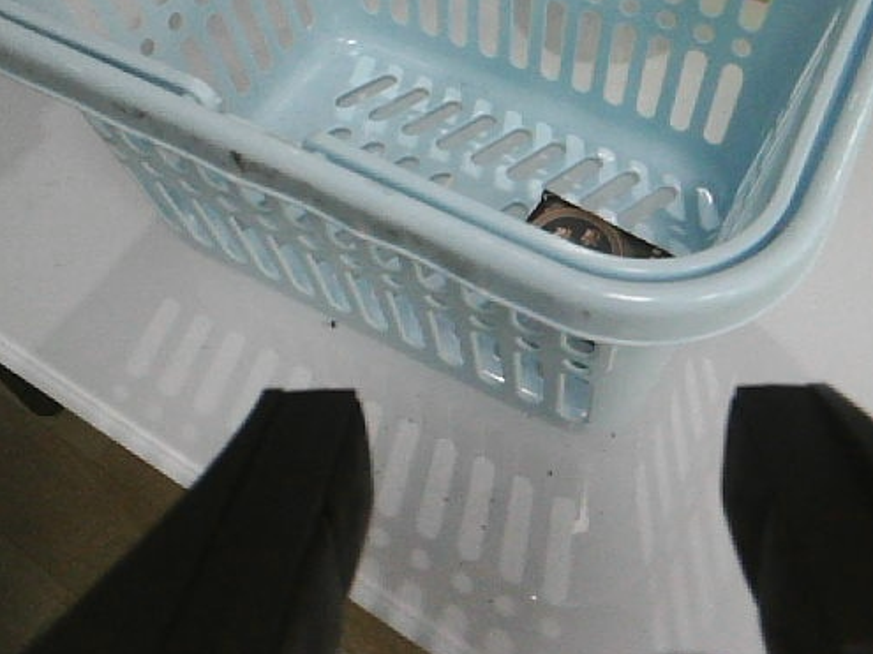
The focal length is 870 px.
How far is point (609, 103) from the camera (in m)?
0.463
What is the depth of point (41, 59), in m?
0.264
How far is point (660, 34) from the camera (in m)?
0.411
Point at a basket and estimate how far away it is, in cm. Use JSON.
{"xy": [350, 34], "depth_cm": 51.5}
